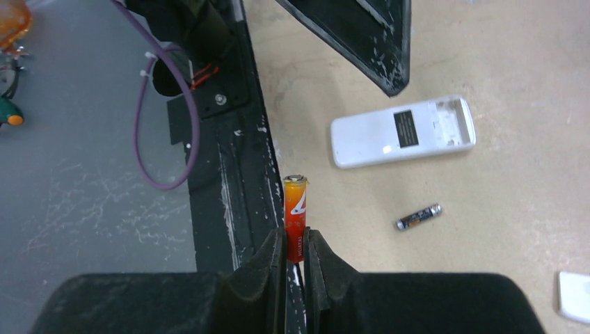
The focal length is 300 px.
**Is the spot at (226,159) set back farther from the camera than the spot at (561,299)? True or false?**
True.

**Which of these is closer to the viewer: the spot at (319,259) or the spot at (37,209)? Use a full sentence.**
Between the spot at (319,259) and the spot at (37,209), the one closer to the camera is the spot at (319,259).

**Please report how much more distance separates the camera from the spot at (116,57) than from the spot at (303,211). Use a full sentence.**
The depth of the spot at (116,57) exceeds that of the spot at (303,211) by 0.32 meters.

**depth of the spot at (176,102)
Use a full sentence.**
The z-distance from the camera to the spot at (176,102) is 0.40 meters.

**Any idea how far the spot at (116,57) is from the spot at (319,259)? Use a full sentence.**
The Euclidean distance from the spot at (116,57) to the spot at (319,259) measures 0.51 meters.

